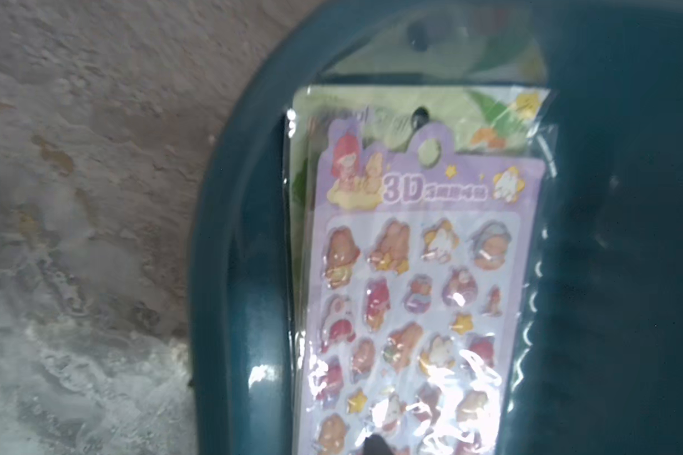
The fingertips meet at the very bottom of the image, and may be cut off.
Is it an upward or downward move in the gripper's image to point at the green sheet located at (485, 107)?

up

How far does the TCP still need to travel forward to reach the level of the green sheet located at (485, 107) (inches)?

around 2.0 inches

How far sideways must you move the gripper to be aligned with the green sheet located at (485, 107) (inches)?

right: 2.2 inches

